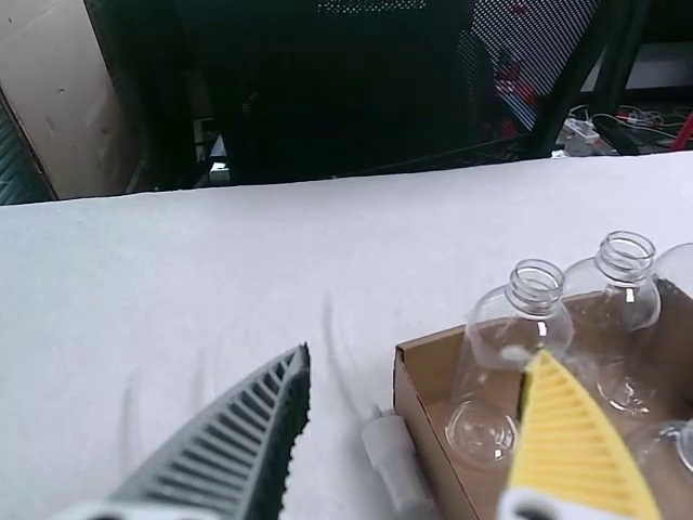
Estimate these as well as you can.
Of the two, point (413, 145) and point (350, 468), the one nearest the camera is point (350, 468).
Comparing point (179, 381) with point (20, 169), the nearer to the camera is point (179, 381).
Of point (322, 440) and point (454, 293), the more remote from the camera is point (454, 293).
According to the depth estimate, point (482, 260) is 396 mm from the camera.
